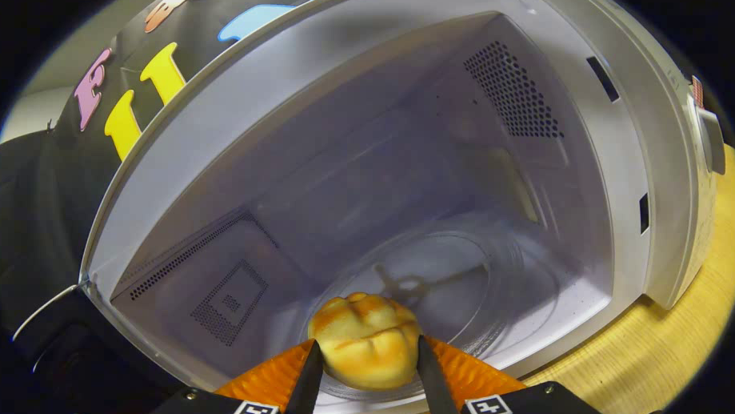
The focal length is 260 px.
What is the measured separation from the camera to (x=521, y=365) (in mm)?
108

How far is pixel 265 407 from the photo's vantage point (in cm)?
5.2

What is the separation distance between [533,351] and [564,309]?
0.036 meters

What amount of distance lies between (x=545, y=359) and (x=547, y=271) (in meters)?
0.071

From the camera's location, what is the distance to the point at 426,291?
212mm

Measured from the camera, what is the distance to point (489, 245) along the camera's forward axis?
0.710 feet

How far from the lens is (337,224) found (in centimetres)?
33.7

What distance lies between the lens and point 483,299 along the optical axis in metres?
0.167

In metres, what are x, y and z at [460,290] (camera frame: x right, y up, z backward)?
(0.075, -0.075, -0.190)

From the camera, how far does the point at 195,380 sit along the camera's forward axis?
0.101m

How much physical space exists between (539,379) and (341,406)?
0.142 meters

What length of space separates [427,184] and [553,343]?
252 mm

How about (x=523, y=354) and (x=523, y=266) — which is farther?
(x=523, y=266)

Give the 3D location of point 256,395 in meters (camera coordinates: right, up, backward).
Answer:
(-0.041, -0.076, -0.064)

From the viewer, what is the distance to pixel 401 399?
0.120 metres

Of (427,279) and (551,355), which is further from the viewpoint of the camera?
(427,279)

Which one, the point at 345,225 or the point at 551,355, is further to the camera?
the point at 345,225

